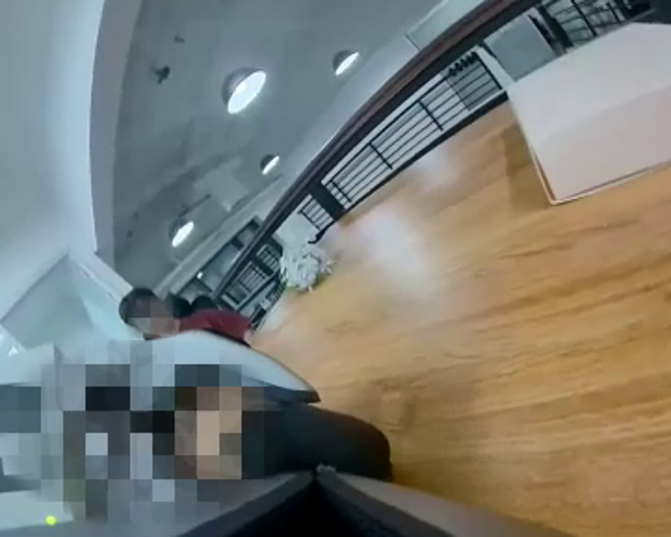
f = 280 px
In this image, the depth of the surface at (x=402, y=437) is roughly 0.153 m.
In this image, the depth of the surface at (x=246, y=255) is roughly 1.554 m.
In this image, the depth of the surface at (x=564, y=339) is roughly 0.128 m.
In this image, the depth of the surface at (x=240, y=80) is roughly 2.495 m.
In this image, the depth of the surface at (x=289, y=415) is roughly 0.124 m.
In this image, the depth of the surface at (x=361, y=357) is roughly 0.257 m.
